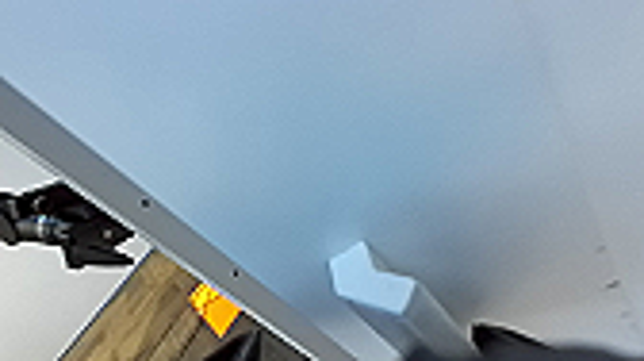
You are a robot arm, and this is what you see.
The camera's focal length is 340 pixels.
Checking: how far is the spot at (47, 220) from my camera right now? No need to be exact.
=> roughly 396 millimetres
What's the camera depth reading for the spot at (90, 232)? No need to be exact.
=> roughly 402 millimetres
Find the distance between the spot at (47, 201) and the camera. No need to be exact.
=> roughly 396 millimetres
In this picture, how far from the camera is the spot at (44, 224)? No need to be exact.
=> roughly 393 millimetres
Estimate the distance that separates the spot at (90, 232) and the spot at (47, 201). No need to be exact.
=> roughly 60 millimetres
